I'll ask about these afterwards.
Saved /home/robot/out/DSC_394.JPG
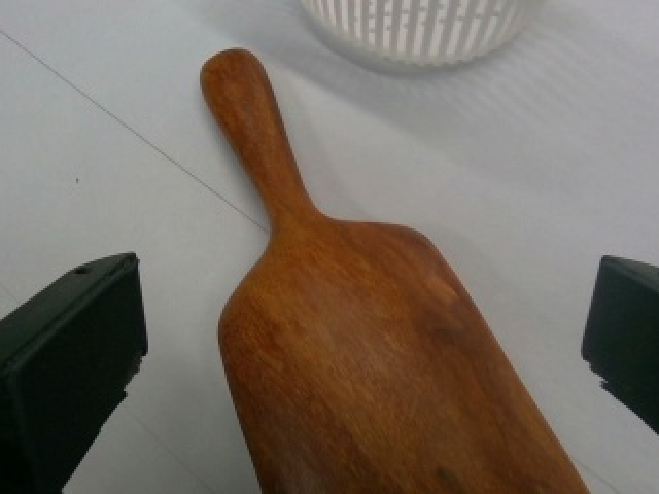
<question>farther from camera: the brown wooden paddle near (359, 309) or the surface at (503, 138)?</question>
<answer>The surface at (503, 138).</answer>
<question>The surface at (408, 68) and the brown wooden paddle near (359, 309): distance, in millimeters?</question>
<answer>127 mm.</answer>
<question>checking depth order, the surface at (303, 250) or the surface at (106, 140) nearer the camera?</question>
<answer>The surface at (303, 250).</answer>
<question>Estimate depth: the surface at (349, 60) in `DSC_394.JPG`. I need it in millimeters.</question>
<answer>213 mm.</answer>
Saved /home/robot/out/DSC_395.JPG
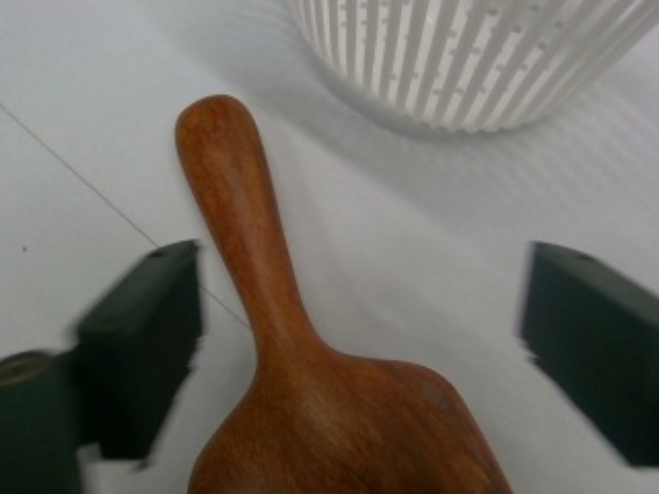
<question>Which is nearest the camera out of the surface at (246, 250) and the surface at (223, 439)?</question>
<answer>The surface at (223, 439).</answer>
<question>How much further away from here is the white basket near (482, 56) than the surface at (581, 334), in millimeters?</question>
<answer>38 mm.</answer>
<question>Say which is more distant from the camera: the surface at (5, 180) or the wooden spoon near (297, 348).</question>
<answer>The surface at (5, 180).</answer>
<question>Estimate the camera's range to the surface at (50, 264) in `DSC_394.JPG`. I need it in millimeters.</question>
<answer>200 mm.</answer>
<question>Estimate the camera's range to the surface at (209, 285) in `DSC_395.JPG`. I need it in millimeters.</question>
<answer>165 mm.</answer>
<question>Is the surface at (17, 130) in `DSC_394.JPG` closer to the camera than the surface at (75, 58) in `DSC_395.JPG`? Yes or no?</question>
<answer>No.</answer>
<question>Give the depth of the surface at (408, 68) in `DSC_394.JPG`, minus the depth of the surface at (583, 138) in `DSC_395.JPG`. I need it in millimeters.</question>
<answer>42 mm.</answer>
